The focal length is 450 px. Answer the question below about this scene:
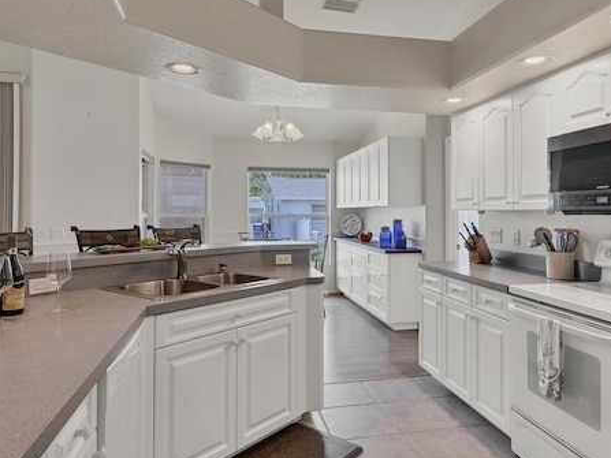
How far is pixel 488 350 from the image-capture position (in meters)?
2.69

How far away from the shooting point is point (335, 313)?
6.04m

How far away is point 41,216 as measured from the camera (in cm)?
415

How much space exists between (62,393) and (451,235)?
4.51 m

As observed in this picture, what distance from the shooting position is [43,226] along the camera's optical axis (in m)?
4.14

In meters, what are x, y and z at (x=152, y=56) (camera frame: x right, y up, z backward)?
(-0.78, 0.88, -2.32)

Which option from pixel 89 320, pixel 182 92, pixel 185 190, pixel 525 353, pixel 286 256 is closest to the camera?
pixel 89 320

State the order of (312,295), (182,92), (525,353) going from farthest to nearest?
(182,92) > (312,295) > (525,353)

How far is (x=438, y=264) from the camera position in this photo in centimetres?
339

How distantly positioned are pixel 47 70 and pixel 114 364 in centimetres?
362

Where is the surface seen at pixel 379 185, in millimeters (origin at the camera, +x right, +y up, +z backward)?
(903, 536, -5472)

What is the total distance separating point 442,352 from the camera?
10.6 feet

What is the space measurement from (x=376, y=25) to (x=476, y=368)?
2956 mm

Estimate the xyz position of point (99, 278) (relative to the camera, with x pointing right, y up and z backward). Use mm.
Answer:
(-1096, -258, -2492)

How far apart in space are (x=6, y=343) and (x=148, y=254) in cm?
126

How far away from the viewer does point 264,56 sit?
2.45 meters

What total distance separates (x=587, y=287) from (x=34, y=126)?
443cm

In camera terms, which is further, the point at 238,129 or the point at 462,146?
the point at 238,129

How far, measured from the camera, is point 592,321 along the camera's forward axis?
1.88 metres

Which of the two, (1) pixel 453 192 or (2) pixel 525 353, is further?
(1) pixel 453 192

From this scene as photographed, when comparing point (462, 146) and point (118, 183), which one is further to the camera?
point (118, 183)

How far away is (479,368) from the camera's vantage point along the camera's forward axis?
9.19ft

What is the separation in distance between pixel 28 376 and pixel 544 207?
2.61 meters
